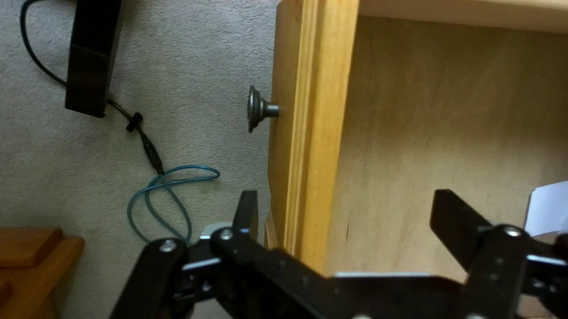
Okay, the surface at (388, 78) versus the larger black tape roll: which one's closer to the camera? not found
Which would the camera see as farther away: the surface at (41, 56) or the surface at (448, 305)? the surface at (41, 56)
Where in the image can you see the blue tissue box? not in view
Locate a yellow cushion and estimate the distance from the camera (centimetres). not in view
